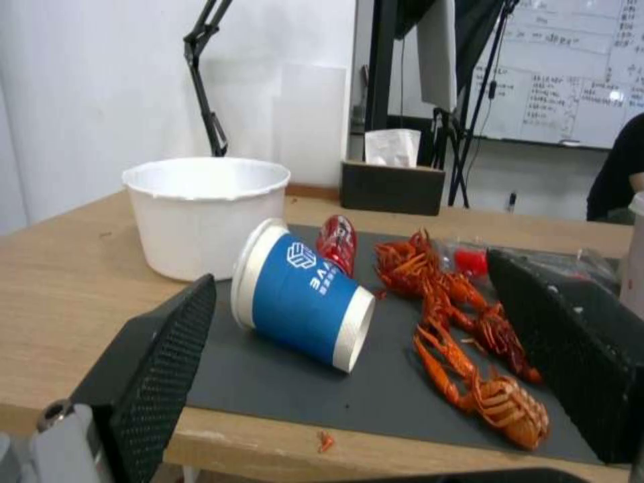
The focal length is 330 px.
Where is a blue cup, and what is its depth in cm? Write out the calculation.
Position in the image: (302, 296)
Edge pixels: (236, 263), (369, 323)
Size in pixels = √((369 − 236)² + (323 − 263)²) = 146 px
Physical size ≈ 13.0 cm
Distance from the camera = focal length × physical size ÷ size in pixels = 330 × 13.0 ÷ 146 = 29.4 cm
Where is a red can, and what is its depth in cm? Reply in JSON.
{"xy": [337, 242], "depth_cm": 37.3}
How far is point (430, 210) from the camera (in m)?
0.736
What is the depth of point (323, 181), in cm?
79.8
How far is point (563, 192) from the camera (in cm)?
264.4
